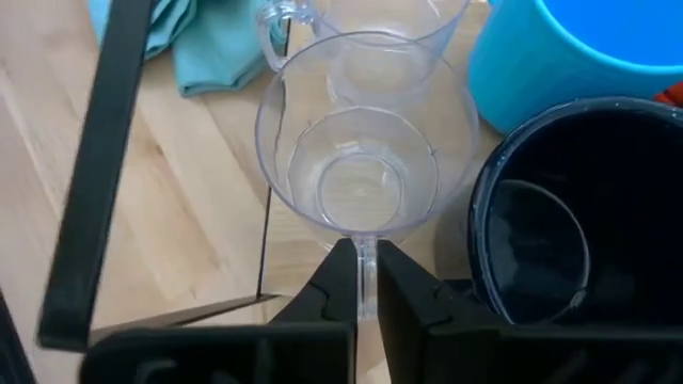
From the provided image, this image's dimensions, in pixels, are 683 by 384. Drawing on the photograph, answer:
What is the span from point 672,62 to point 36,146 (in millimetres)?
397

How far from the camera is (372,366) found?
0.232 m

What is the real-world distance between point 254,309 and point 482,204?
0.596ft

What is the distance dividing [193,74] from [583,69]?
247mm

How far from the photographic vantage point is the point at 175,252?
254 millimetres

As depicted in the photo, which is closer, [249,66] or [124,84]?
[124,84]

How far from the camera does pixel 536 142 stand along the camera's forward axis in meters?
0.136

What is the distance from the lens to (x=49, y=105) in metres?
0.283

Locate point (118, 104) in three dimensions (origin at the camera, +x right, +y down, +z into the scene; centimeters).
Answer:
(-4.9, -2.0, 7.8)

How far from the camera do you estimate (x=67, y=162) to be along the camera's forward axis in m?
0.272

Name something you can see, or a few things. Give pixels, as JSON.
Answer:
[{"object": "clear plastic cup", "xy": [363, 150]}]

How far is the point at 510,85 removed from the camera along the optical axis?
6.56 inches

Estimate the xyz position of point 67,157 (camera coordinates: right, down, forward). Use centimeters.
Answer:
(-21.5, -3.0, 27.3)

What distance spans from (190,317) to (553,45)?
261mm

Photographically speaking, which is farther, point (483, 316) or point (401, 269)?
point (401, 269)

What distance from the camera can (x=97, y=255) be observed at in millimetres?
72

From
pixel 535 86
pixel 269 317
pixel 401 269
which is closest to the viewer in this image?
pixel 401 269

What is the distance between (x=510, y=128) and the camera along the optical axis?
7.74 inches
